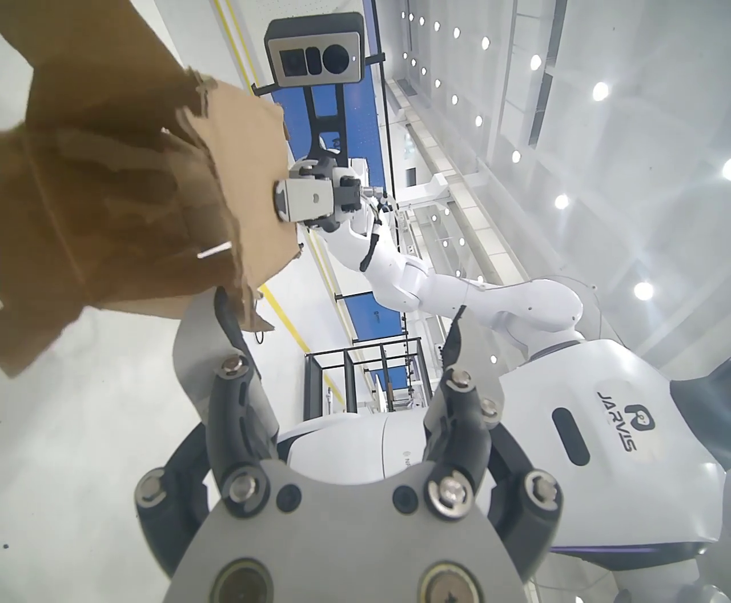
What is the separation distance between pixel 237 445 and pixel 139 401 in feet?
0.81

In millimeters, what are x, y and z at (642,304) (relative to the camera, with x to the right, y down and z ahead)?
(3710, -26, 3205)

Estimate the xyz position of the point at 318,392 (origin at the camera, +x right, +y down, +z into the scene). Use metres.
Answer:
(-0.293, 0.812, 2.598)

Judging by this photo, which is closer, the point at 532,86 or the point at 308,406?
the point at 308,406

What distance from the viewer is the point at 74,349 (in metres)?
0.20

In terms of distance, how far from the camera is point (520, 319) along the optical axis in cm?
51.0

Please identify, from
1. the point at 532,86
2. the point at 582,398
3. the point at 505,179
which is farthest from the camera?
the point at 505,179

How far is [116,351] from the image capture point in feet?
0.76

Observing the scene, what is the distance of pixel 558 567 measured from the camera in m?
3.70

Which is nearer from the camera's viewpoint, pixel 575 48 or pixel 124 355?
pixel 124 355

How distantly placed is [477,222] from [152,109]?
19.927 feet

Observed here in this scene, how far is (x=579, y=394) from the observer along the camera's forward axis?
0.34 meters

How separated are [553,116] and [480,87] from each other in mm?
1820

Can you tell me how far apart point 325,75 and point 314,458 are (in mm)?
531

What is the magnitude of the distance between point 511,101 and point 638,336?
4.06m

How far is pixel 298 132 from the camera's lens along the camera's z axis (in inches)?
103.96

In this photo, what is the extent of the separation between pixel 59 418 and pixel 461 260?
6.21 m

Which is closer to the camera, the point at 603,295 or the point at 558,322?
the point at 558,322

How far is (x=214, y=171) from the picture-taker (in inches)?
3.25

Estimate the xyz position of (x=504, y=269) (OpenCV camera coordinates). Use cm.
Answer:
(273.4, -65.8, 474.0)

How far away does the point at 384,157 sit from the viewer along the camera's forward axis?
2.91 meters

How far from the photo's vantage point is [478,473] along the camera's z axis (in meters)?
0.06

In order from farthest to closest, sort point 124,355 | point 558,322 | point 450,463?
point 558,322 → point 124,355 → point 450,463
